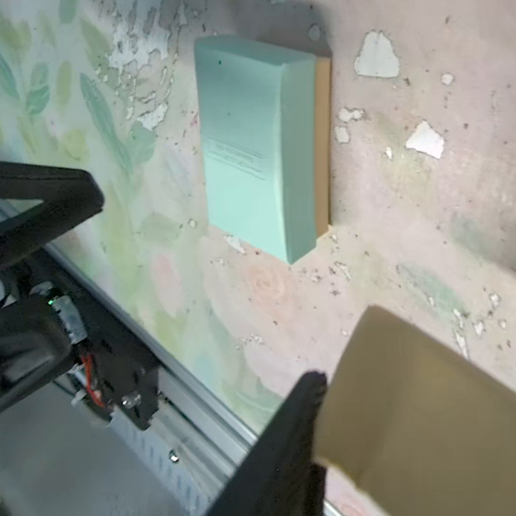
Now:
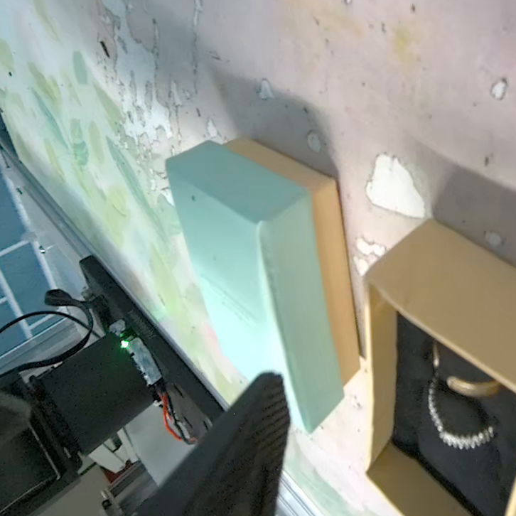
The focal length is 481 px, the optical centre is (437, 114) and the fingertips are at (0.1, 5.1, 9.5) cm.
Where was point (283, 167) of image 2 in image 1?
[289, 50]
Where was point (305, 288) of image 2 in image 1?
[303, 136]
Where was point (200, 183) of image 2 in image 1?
[226, 48]
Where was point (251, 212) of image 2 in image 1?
[275, 59]
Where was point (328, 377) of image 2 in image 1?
[308, 224]
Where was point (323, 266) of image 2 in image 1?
[314, 129]
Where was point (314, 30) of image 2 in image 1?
out of view
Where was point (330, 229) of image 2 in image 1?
[322, 100]
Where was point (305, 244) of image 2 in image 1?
[308, 97]
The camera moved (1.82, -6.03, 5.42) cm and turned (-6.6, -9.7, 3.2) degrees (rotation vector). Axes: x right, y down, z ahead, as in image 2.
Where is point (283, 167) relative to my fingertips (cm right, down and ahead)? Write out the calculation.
Match in image 1: (289, 50)
Lens distortion: small
Corrected for the turn = (289, 50) rotated by (6.6, 9.7, -3.2) degrees = (368, 2)
Disparity in y = 2 - 167 = -165 px
Pixels from centre = 2 - 114 = -112 px
Depth = (focal length * move down - pixels from centre * move ahead) / disparity = (481 * (-6.03) - (-112) * 5.42) / (-165) = (-2900.43 - (-607.04)) / (-165) = -2293.39 / (-165) = 13.9 cm
Right of the camera = (x - centre x) * depth / focal length = (283 - 437) * 13.9 / 481 = -4.5 cm
Down from the camera = (y - centre y) * depth / focal length = (167 - 114) * 13.9 / 481 = 1.5 cm
From the fingertips = (right, down, depth) - fingertips = (-4.5, 1.5, 13.9) - (0.1, 5.1, 9.5) = (-4.6, -3.6, 4.4) cm
Is that point where the fingertips would close? no
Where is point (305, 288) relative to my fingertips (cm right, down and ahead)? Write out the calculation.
Match in image 1: (303, 136)
Lens distortion: small
Corrected for the turn = (303, 136) rotated by (6.6, 9.7, -3.2) degrees = (387, 86)
Disparity in y = 86 - 288 = -202 px
Pixels from centre = 86 - 114 = -28 px
Depth = (focal length * move down - pixels from centre * move ahead) / disparity = (481 * (-6.03) - (-28) * 5.42) / (-202) = (-2900.43 - (-151.76)) / (-202) = -2748.67 / (-202) = 13.6 cm
Right of the camera: about -3.7 cm
Down from the camera: about 4.6 cm
From the fingertips = (right, down, depth) - fingertips = (-3.7, 4.6, 13.6) - (0.1, 5.1, 9.5) = (-3.8, -0.5, 4.1) cm
Is that point where the fingertips would close? no
